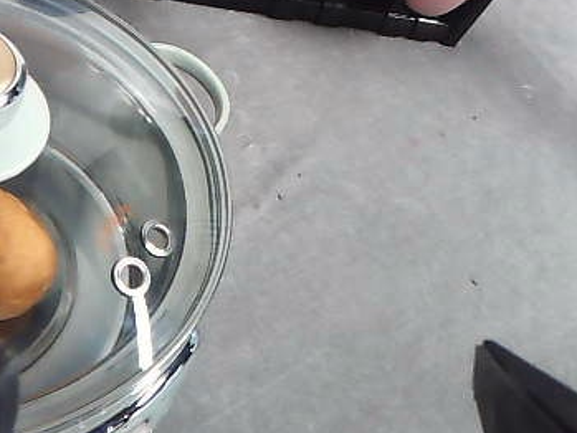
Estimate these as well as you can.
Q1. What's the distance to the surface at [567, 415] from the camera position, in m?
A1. 0.102 metres

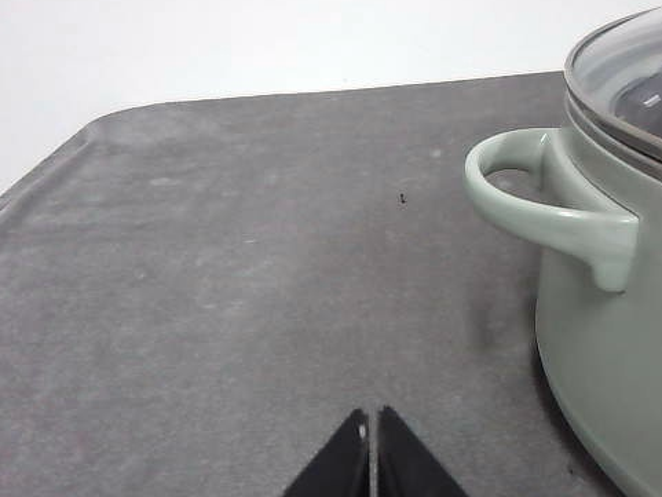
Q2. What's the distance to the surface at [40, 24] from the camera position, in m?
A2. 0.736 metres

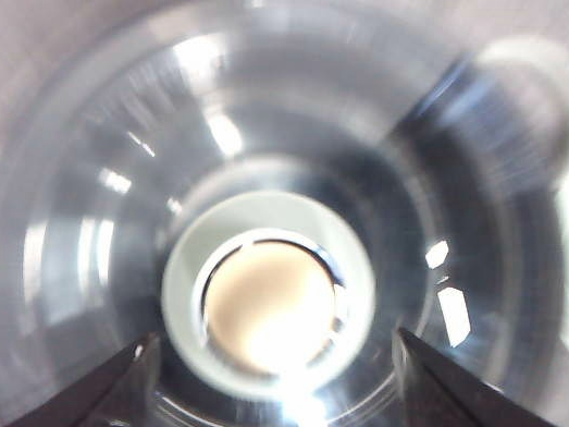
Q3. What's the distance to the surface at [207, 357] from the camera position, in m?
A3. 0.164 metres

